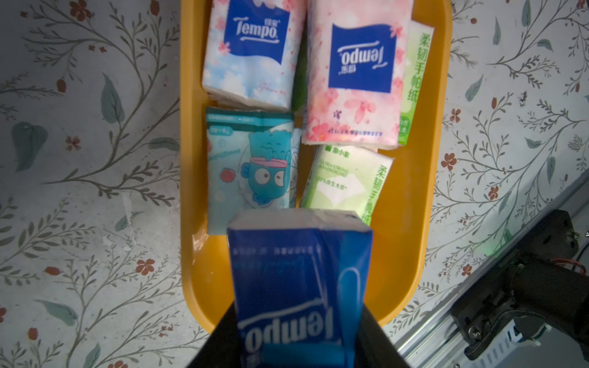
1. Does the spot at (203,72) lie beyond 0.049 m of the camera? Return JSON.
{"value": true}
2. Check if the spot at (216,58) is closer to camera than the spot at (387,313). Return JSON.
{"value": true}
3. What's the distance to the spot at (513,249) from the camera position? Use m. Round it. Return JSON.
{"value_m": 0.26}
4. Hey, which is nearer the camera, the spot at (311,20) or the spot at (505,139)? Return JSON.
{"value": "spot at (311,20)"}
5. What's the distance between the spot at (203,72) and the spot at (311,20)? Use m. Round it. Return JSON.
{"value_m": 0.06}
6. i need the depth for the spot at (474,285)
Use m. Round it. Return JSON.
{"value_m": 0.25}
